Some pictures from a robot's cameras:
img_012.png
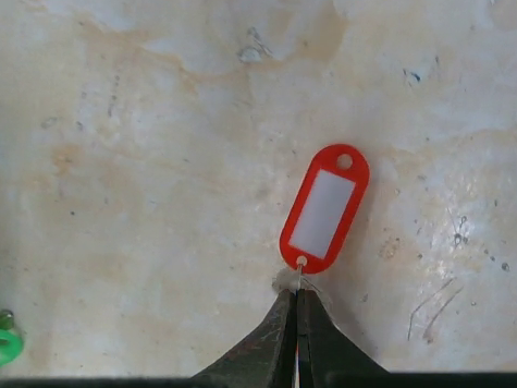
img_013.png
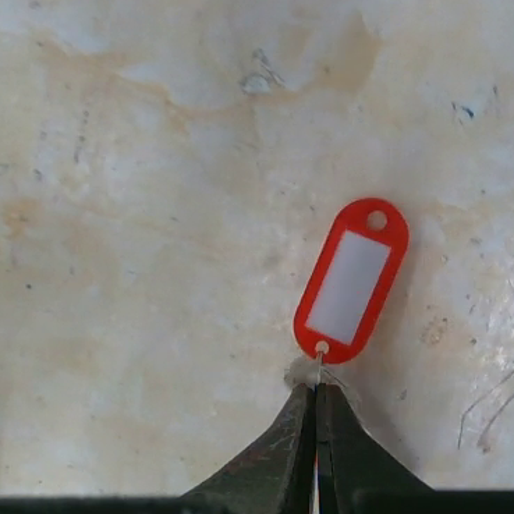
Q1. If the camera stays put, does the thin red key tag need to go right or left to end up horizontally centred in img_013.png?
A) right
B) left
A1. B)

